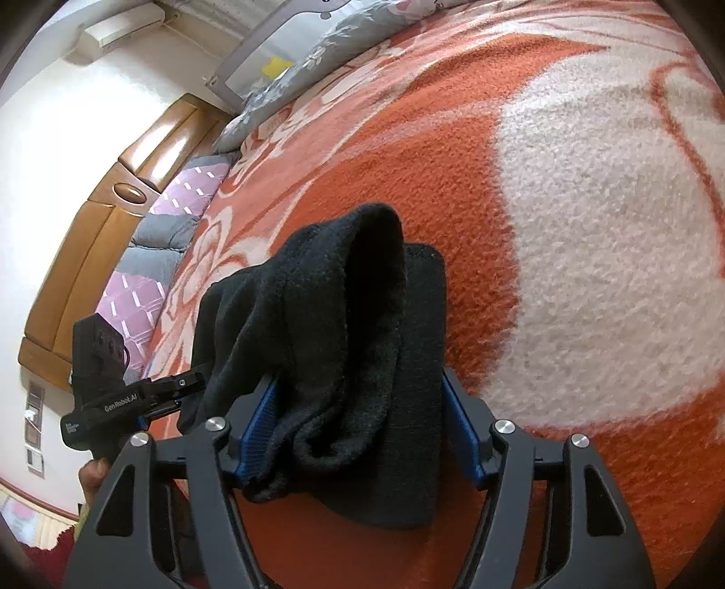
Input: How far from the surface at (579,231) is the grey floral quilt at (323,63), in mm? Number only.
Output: 937
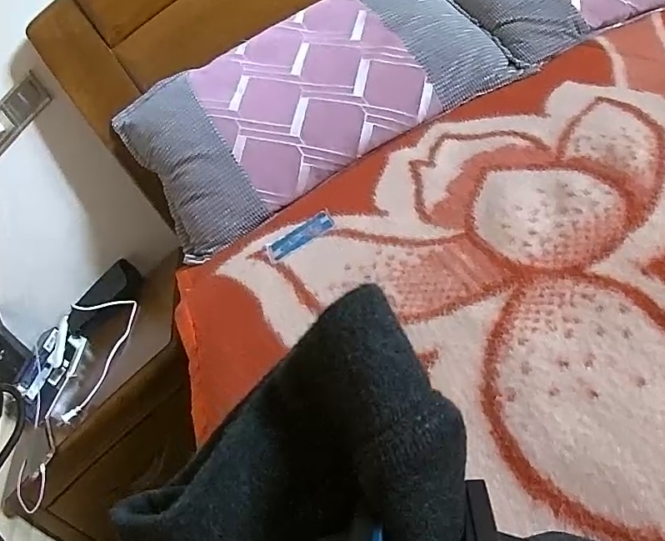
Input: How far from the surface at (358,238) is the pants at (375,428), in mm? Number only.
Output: 518
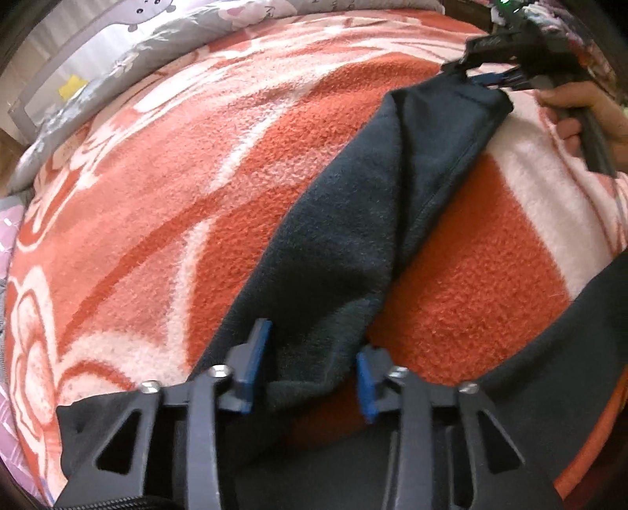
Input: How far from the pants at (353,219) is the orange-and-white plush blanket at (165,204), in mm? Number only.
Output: 206
